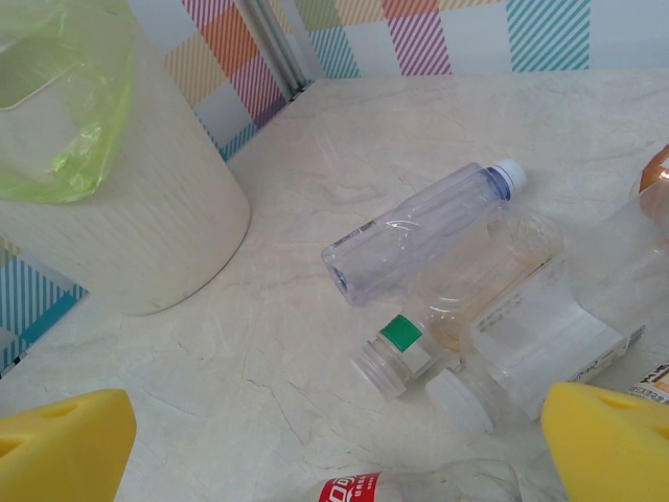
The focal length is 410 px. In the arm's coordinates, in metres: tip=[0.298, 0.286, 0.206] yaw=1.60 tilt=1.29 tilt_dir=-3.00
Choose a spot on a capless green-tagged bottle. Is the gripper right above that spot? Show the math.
Capless green-tagged bottle: pixel (402, 350)
Spot straight below the gripper: below the image
Gap right in the image ≈ -0.011 m
Gap up in the image ≈ 0.105 m
Image right, in the arm's axes = (cos(yaw), sin(yaw)) = (cos(1.60), sin(1.60)) = (-0.029, 1.000)
Image up, in the arm's axes = (-sin(yaw), cos(yaw)) = (-1.000, -0.029)
Move = gap right × image right + gap up × image up = -0.011 × (-0.029, 1.000) + 0.105 × (-1.000, -0.029) = (-0.105, -0.014) m
Goal = tip + move = (0.298, 0.286) + (-0.105, -0.014) = (0.193, 0.272) m
Distance to move = √((-0.105)² + (-0.014)²) = 0.106 m
Lined up (within 0.02 m)? 0.106 ≥ 0.02, so no
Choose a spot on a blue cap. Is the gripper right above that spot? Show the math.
Blue cap: pixel (510, 178)
Spot straight below the gripper: below the image
Gap right in the image ≈ 0.098 m
Gap up in the image ≈ 0.240 m
Image right, in the arm's axes = (cos(yaw), sin(yaw)) = (cos(1.60), sin(1.60)) = (-0.029, 1.000)
Image up, in the arm's axes = (-sin(yaw), cos(yaw)) = (-1.000, -0.029)
Move = gap right × image right + gap up × image up = 0.098 × (-0.029, 1.000) + 0.240 × (-1.000, -0.029) = (-0.243, 0.091) m
Goal = tip + move = (0.298, 0.286) + (-0.243, 0.091) = (0.055, 0.377) m
Distance to move = √((-0.243)² + 0.091²) = 0.259 m
Lined up (within 0.02 m)? 0.259 ≥ 0.02, so no
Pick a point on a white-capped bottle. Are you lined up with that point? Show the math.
White-capped bottle: pixel (545, 336)
Spot straight below the gripper: below the image
Gap right in the image ≈ 0.075 m
Gap up in the image ≈ 0.106 m
Image right, in the arm's axes = (cos(yaw), sin(yaw)) = (cos(1.60), sin(1.60)) = (-0.029, 1.000)
Image up, in the arm's axes = (-sin(yaw), cos(yaw)) = (-1.000, -0.029)
Move = gap right × image right + gap up × image up = 0.075 × (-0.029, 1.000) + 0.106 × (-1.000, -0.029) = (-0.108, 0.072) m
Goal = tip + move = (0.298, 0.286) + (-0.108, 0.072) = (0.190, 0.358) m
Distance to move = √((-0.108)² + 0.072²) = 0.130 m
Lined up (within 0.02 m)? 0.130 ≥ 0.02, so no
